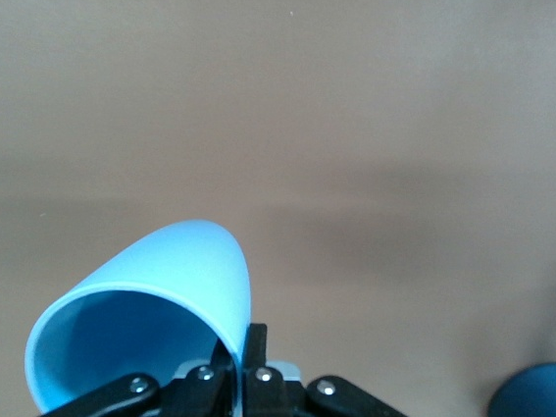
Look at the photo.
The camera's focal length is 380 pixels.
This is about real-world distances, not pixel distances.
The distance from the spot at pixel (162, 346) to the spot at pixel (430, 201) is 33.5cm.
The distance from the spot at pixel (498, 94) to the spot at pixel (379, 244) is 20.0cm.
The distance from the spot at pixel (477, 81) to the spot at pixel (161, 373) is 39.3cm.
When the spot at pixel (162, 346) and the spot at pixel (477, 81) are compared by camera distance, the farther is the spot at pixel (477, 81).
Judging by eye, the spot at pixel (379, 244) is 43.9cm from the camera.
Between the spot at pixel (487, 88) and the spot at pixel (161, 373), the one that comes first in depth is the spot at pixel (161, 373).
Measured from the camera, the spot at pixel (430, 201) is 42.6cm away.
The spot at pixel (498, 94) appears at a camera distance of 39.5cm.
